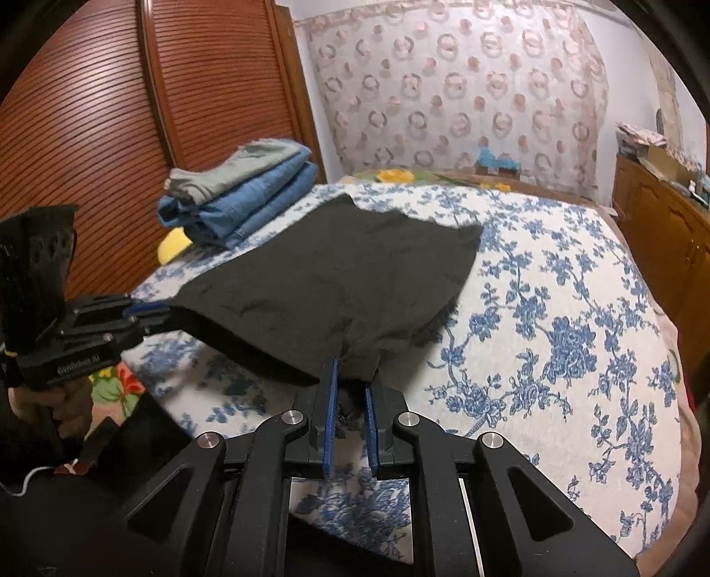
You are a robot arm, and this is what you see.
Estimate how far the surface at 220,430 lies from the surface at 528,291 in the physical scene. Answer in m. 0.273 metres
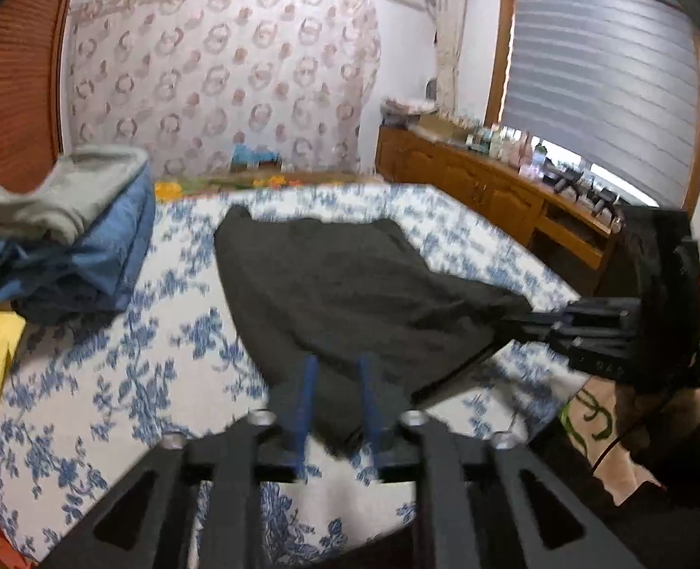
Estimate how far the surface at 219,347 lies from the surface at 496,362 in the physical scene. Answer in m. 0.228 metres
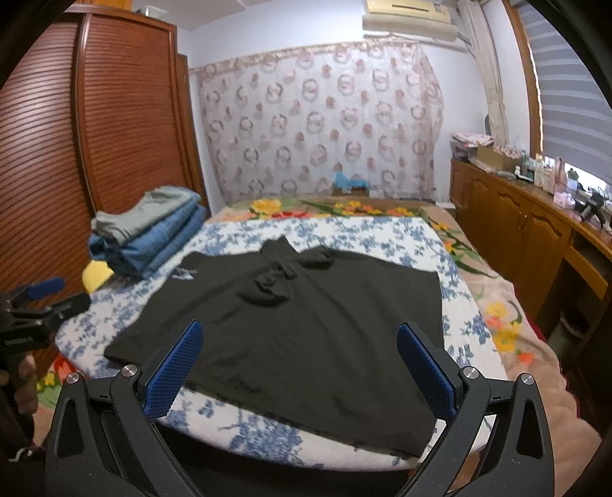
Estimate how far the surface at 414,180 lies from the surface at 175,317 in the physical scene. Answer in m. 2.168 metres
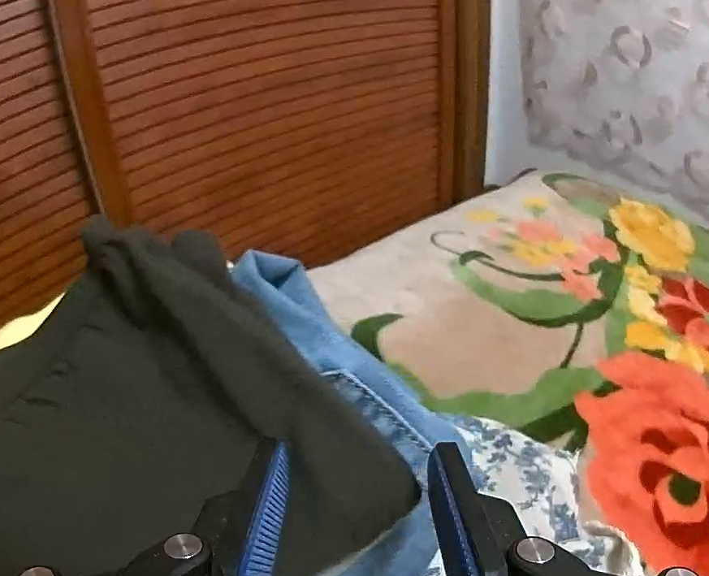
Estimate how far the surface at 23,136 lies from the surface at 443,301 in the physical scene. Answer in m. 0.625 metres
